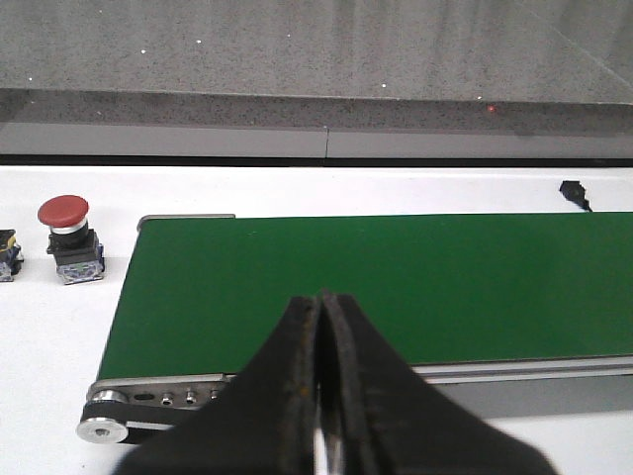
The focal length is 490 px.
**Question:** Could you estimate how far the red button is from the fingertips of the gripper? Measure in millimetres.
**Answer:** 357 millimeters

